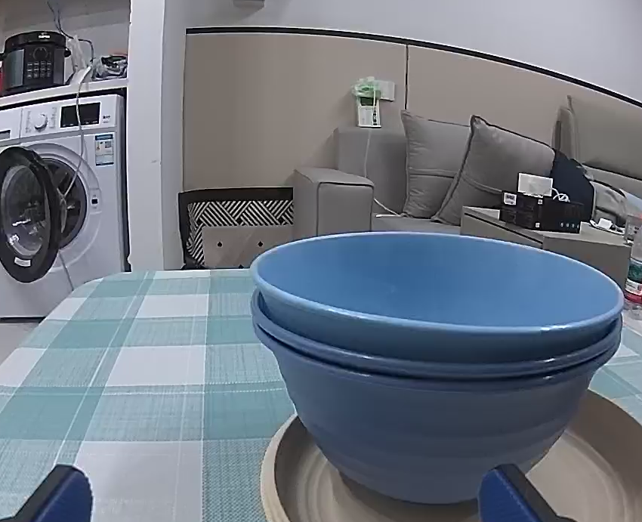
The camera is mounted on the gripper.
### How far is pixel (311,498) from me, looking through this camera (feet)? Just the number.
0.6

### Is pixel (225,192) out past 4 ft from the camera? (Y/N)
Y

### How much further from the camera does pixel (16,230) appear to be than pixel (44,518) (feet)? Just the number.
4.5

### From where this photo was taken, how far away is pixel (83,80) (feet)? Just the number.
5.1

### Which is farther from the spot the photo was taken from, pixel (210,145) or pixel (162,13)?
pixel (210,145)

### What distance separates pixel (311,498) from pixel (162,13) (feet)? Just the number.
5.6

